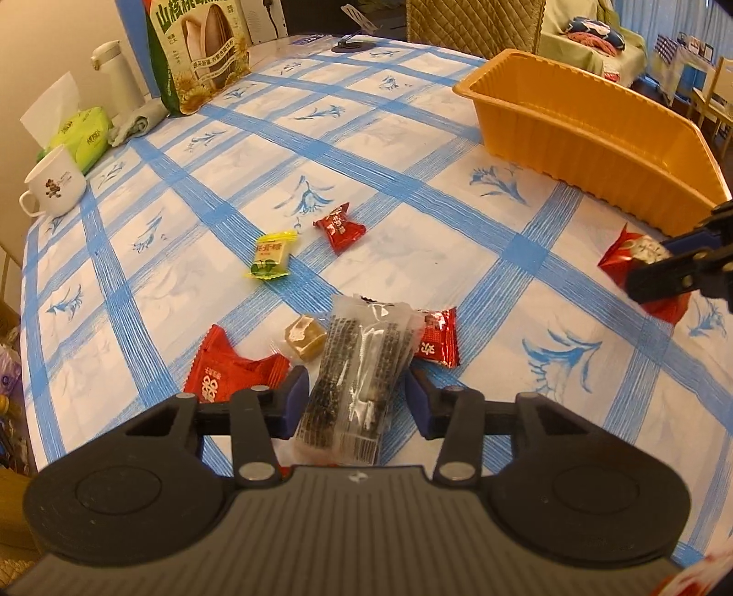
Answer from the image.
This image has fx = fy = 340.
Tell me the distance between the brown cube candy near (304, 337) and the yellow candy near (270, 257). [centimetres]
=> 6.8 centimetres
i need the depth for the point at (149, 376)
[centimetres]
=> 19.5 centimetres
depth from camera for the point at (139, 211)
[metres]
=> 0.308 metres
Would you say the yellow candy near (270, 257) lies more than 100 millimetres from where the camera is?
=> yep
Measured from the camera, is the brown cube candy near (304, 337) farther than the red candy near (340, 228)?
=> nope
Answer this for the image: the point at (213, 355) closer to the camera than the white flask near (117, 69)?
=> yep
